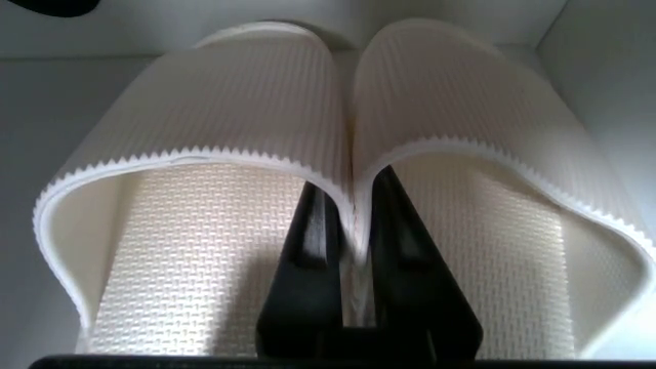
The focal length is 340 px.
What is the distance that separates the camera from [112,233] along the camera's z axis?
0.425ft

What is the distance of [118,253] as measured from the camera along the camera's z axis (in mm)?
129

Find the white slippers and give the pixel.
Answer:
(205, 216)
